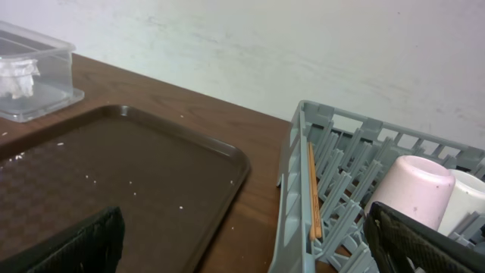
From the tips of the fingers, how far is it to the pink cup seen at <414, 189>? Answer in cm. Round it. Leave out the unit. 25
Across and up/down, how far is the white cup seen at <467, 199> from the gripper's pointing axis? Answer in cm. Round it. right by 27, down by 12
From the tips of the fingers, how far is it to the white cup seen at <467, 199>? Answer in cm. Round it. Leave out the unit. 34
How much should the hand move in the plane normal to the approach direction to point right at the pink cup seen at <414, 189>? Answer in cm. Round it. right by 18, down by 9
